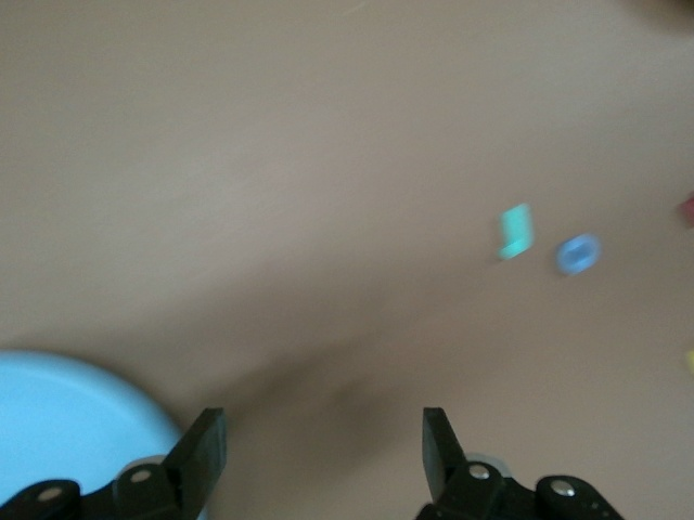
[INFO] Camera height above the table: 26.4 cm.
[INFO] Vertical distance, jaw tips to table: 10.3 cm.
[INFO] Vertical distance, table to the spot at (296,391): 0.0 cm.
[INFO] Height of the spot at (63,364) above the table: 1.8 cm.
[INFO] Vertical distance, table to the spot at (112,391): 1.9 cm.
